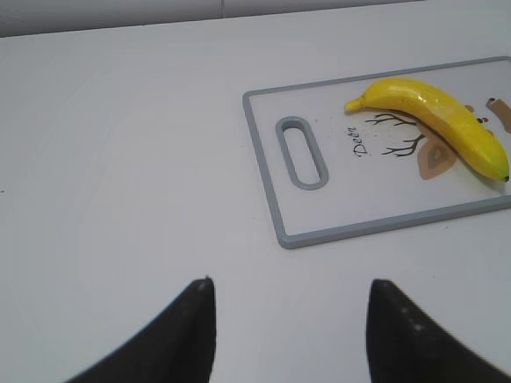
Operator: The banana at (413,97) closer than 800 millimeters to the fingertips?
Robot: yes
